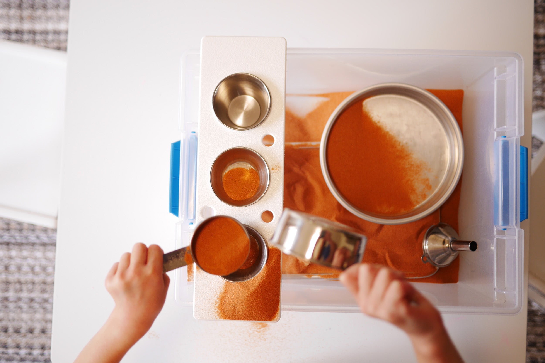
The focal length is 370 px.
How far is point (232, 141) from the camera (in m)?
0.38
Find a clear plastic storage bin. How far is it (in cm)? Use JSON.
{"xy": [478, 181], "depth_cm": 45.2}
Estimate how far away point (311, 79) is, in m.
0.47
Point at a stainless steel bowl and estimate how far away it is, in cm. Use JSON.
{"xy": [448, 149], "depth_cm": 46.0}
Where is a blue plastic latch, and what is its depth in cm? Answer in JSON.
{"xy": [174, 179], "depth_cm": 42.7}
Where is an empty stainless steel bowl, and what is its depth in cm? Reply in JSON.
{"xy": [241, 101], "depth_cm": 41.8}
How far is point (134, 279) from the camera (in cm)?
37.9
